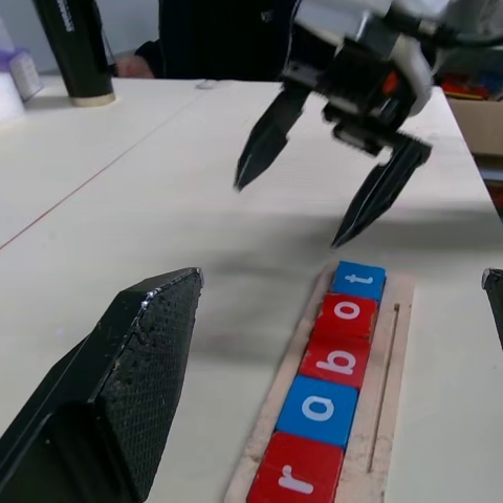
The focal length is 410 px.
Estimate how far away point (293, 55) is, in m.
0.24
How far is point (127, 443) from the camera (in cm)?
6.4
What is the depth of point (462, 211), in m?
0.37
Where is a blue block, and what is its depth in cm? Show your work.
Position in the image: (319, 408)
Opposite edges: (285, 400), (352, 419)
Apparent span = √((352 - 285)² + (419 - 400)²) = 70 px
Real span ≈ 3.2 cm
Depth = focal length × real span / apparent span = 410 × 3.2 / 70 = 18.7 cm
